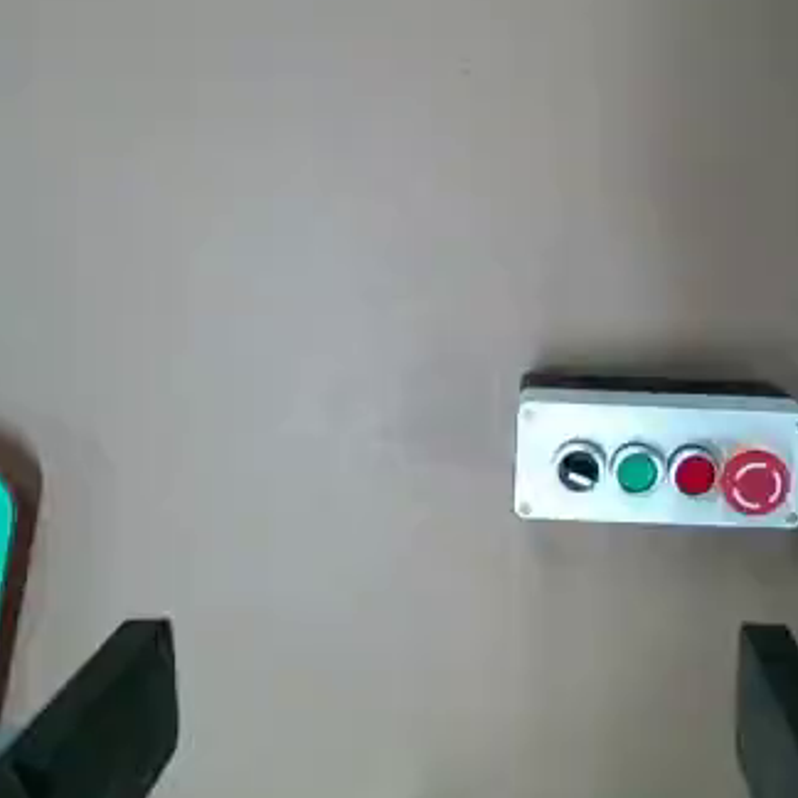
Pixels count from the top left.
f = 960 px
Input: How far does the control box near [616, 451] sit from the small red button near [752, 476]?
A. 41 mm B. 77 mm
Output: B. 77 mm
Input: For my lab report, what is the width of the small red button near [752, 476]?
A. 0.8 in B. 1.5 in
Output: B. 1.5 in
